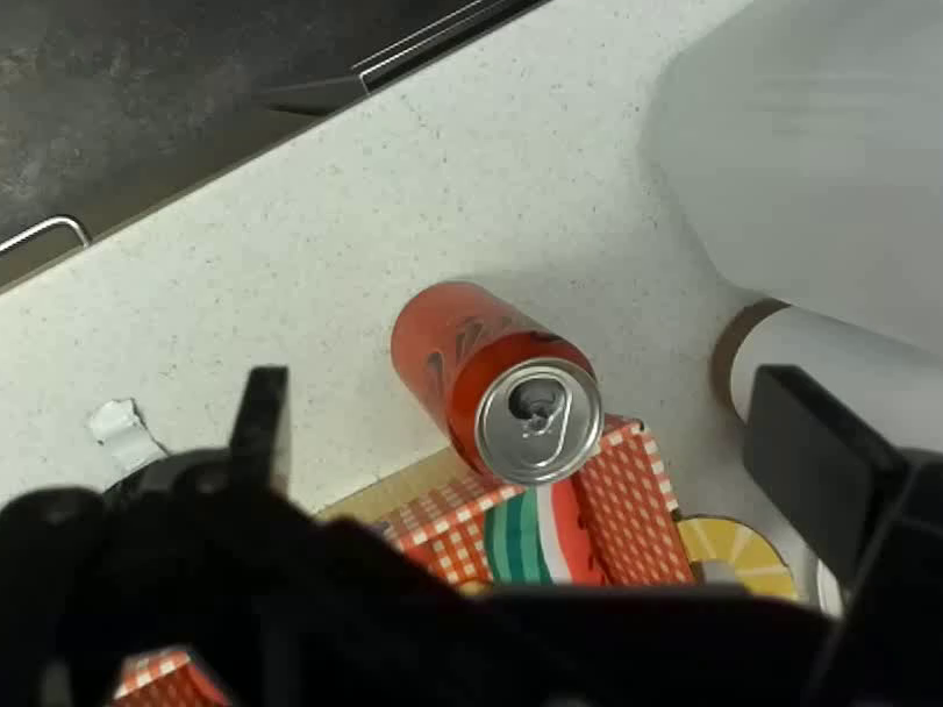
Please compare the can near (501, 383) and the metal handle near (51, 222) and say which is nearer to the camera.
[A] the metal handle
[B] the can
B
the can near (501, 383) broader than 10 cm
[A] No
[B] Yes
A
